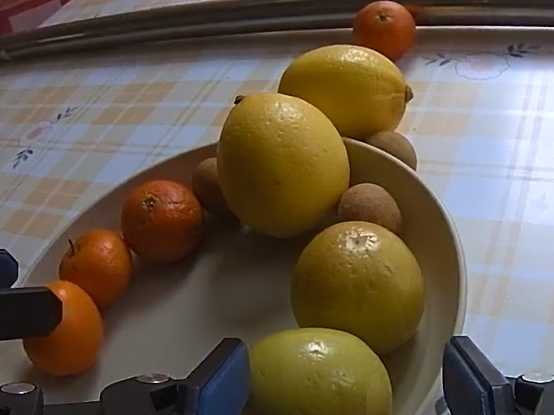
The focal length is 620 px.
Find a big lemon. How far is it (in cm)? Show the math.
Position in the image: (363, 93)
Edges: (303, 54), (400, 121)
Apparent size = √((400 − 303)² + (121 − 54)²) = 118 px
Physical size ≈ 5.7 cm
Distance = focal length × physical size / apparent size = 620 × 5.7 / 118 = 29.9 cm
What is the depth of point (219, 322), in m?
0.247
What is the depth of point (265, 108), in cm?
24.7
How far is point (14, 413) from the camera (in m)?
0.077
